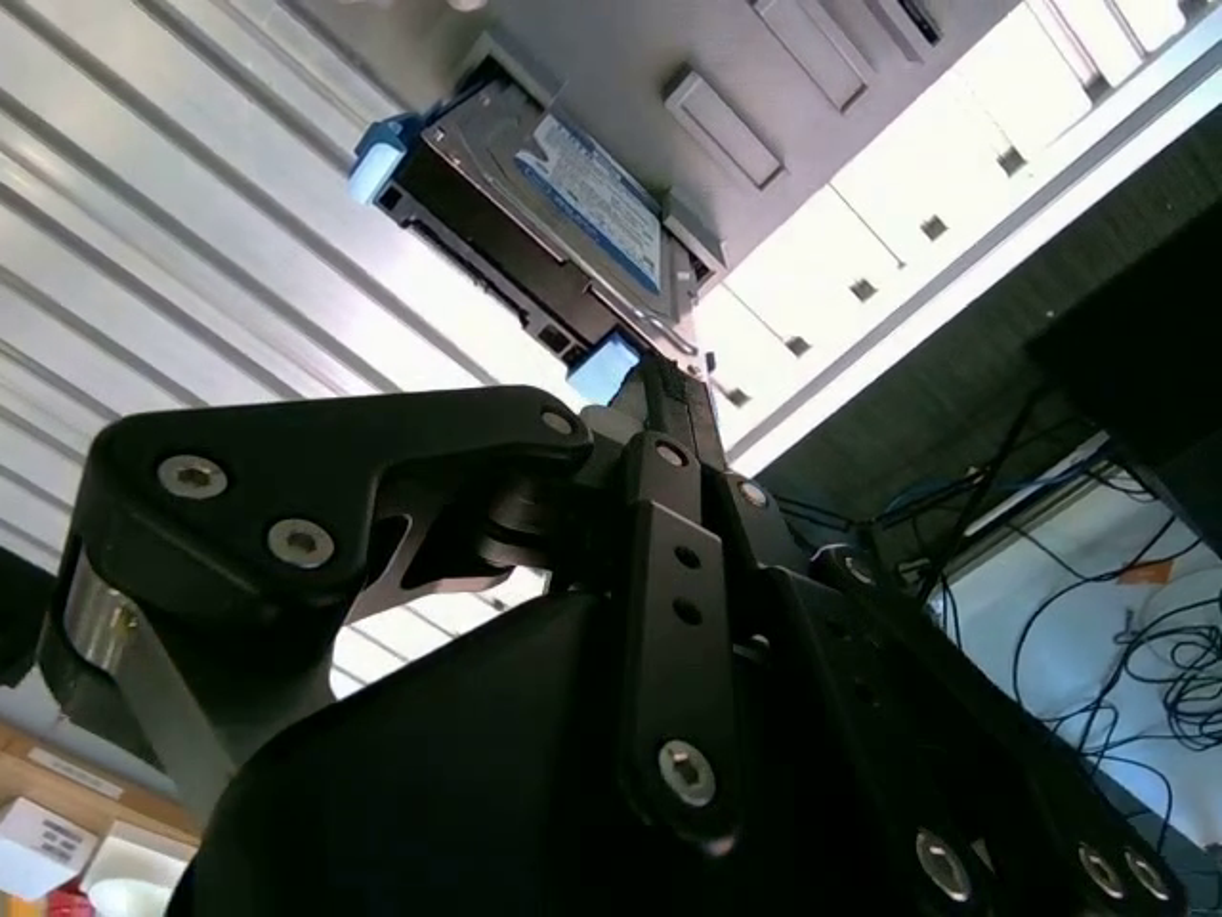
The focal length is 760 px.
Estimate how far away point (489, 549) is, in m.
0.113
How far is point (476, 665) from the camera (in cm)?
7.6
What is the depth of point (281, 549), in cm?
7.5
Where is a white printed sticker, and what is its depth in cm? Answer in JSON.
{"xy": [575, 172], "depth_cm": 25.5}
